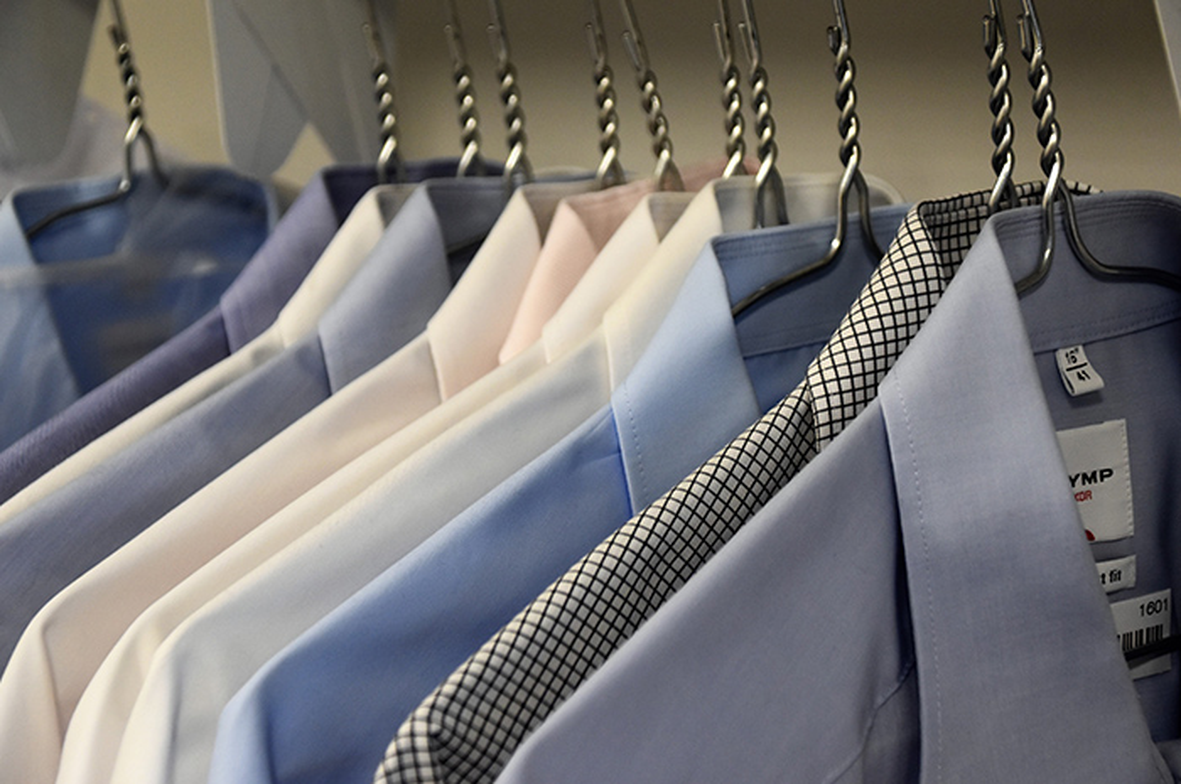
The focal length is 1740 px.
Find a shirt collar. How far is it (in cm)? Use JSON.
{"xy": [726, 341], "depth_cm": 59.7}
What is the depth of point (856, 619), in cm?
51.6
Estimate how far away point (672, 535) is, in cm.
51.9
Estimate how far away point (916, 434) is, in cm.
52.0
